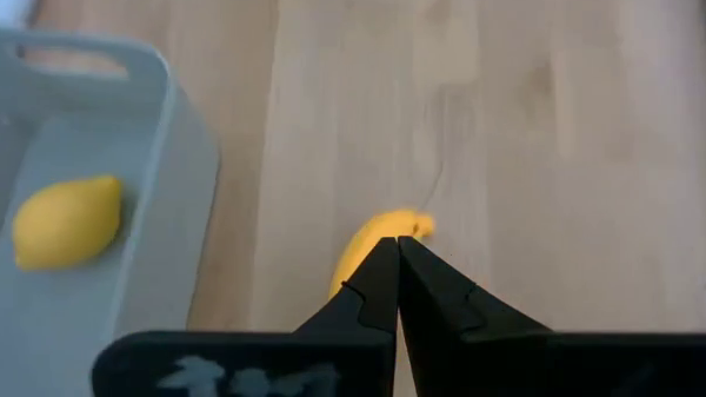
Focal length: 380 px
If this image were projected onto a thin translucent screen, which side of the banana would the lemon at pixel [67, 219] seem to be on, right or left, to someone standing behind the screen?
Right.
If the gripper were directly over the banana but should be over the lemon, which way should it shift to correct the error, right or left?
Left.
